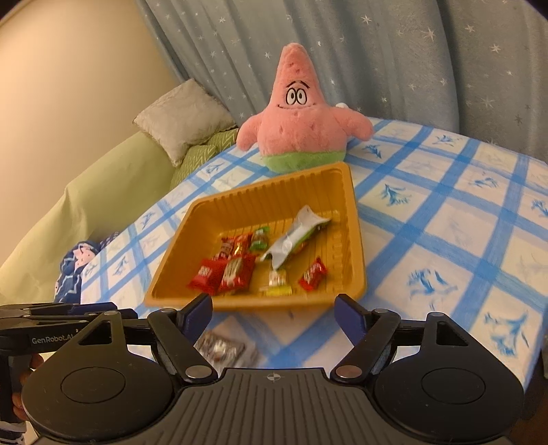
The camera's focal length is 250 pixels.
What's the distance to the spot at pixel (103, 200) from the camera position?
1.181 m
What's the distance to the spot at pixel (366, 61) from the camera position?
0.571 m
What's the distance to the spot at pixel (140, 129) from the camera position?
1.304 m
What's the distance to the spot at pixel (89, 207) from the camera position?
1.144 m
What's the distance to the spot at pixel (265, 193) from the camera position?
0.392 m
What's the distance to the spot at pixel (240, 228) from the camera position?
0.440 m
